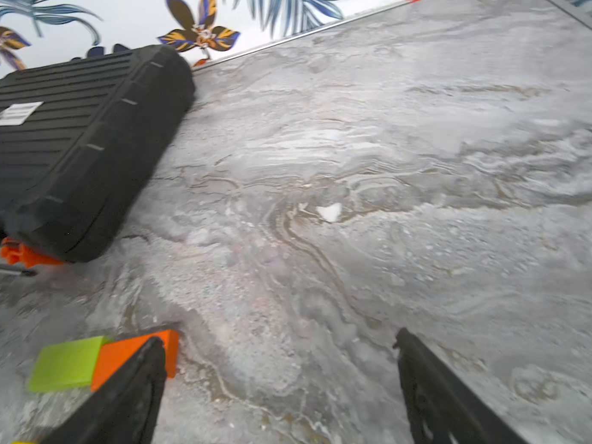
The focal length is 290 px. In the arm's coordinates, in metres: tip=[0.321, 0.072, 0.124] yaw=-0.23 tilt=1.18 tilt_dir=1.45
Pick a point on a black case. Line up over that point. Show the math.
Black case: pixel (43, 183)
Where the gripper would land: (332, 399)
Error right in the image ≈ -0.236 m
Error up in the image ≈ 0.148 m
Image right, in the arm's axes = (cos(yaw), sin(yaw)) = (cos(-0.23), sin(-0.23)) = (0.974, -0.228)
Image up, in the arm's axes = (-sin(yaw), cos(yaw)) = (0.228, 0.974)
Move = error right × image right + error up × image up = -0.236 × (0.974, -0.228) + 0.148 × (0.228, 0.974) = (-0.196, 0.198) m
Goal = tip + move = (0.321, 0.072) + (-0.196, 0.198) = (0.125, 0.270) m
Length of the move = √((-0.196)² + 0.198²) = 0.279 m
Lined up already (within 0.02 m)? 0.279 ≥ 0.02, so no
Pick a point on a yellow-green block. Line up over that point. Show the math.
Yellow-green block: pixel (66, 363)
Where the gripper would land: (332, 399)
Error right in the image ≈ -0.204 m
Error up in the image ≈ 0.024 m
Image right, in the arm's axes = (cos(yaw), sin(yaw)) = (cos(-0.23), sin(-0.23)) = (0.974, -0.228)
Image up, in the arm's axes = (-sin(yaw), cos(yaw)) = (0.228, 0.974)
Move = error right × image right + error up × image up = -0.204 × (0.974, -0.228) + 0.024 × (0.228, 0.974) = (-0.193, 0.070) m
Goal = tip + move = (0.321, 0.072) + (-0.193, 0.070) = (0.128, 0.142) m
Length of the move = √((-0.193)² + 0.070²) = 0.205 m
Lined up already (within 0.02 m)? 0.205 ≥ 0.02, so no
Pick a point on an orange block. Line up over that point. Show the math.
Orange block: pixel (114, 352)
Where the gripper would land: (332, 399)
Error right in the image ≈ -0.162 m
Error up in the image ≈ 0.029 m
Image right, in the arm's axes = (cos(yaw), sin(yaw)) = (cos(-0.23), sin(-0.23)) = (0.974, -0.228)
Image up, in the arm's axes = (-sin(yaw), cos(yaw)) = (0.228, 0.974)
Move = error right × image right + error up × image up = -0.162 × (0.974, -0.228) + 0.029 × (0.228, 0.974) = (-0.151, 0.065) m
Goal = tip + move = (0.321, 0.072) + (-0.151, 0.065) = (0.170, 0.137) m
Length of the move = √((-0.151)² + 0.065²) = 0.164 m
Lined up already (within 0.02 m)? 0.164 ≥ 0.02, so no
